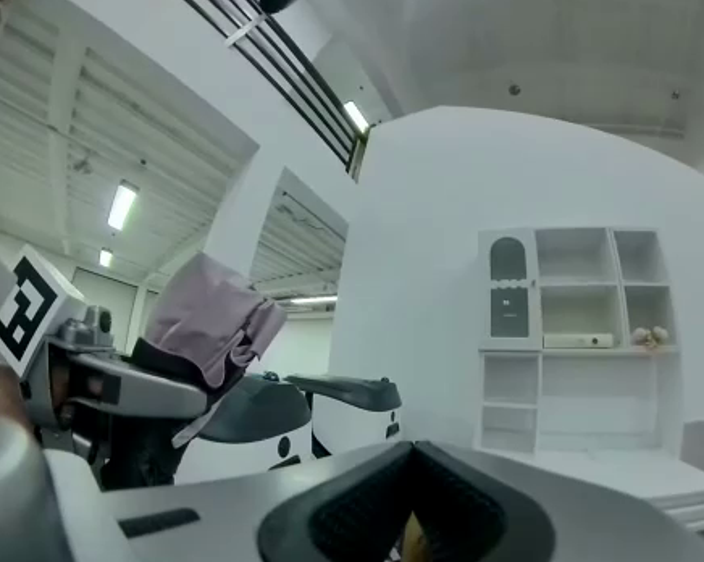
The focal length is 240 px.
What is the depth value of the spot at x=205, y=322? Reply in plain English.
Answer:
It's roughly 163 millimeters from the lens.
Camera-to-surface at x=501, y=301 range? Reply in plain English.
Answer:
That's 987 millimeters.
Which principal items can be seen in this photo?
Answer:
White shelving unit, pinkish-purple cloth, black-and-white marker, gripper, ceiling lights
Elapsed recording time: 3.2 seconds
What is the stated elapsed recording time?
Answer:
3.2 seconds
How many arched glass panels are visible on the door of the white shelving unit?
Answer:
One arched panel
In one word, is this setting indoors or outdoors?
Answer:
Indoors
